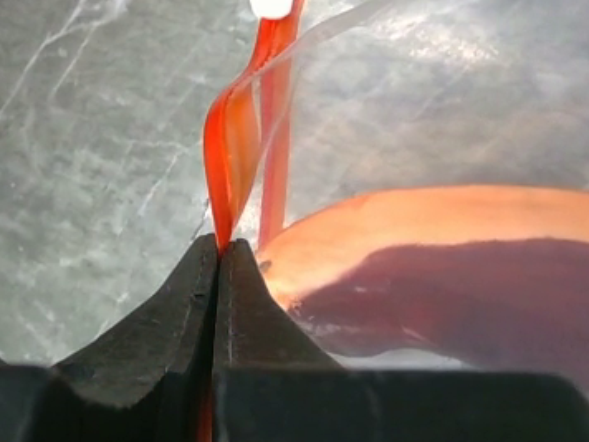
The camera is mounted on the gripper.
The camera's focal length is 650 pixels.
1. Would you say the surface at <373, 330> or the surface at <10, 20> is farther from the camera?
the surface at <10, 20>
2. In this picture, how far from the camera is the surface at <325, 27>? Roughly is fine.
Roughly 33 cm from the viewpoint.
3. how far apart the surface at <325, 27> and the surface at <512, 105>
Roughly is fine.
Just about 10 cm.
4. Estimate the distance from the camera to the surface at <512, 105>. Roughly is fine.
Maybe 30 cm.
